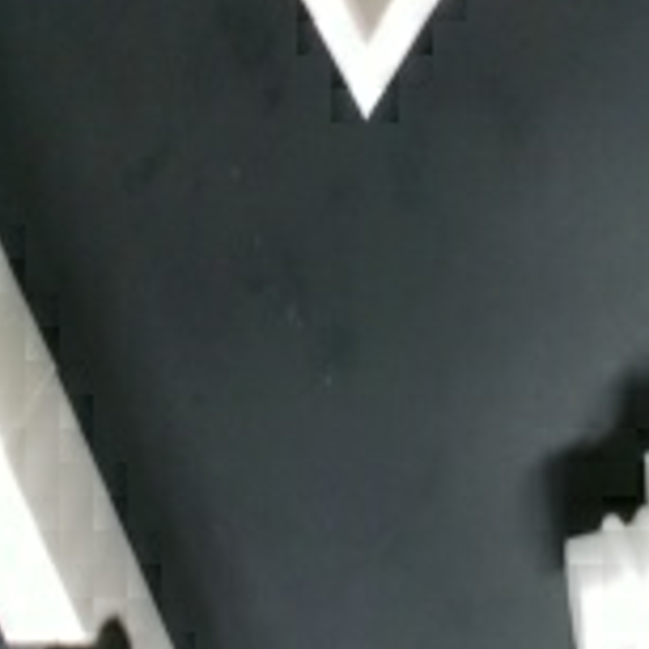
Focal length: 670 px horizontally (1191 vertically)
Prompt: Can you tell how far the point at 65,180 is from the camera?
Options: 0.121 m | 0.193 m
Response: 0.193 m

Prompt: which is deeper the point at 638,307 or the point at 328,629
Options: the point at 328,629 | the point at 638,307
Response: the point at 328,629

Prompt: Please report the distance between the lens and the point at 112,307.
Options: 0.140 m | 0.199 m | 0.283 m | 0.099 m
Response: 0.199 m

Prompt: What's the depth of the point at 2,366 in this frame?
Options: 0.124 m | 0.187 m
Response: 0.187 m

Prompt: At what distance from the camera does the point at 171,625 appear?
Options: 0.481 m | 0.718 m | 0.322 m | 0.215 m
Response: 0.215 m

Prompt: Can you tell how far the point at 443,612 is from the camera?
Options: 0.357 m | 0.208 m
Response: 0.208 m

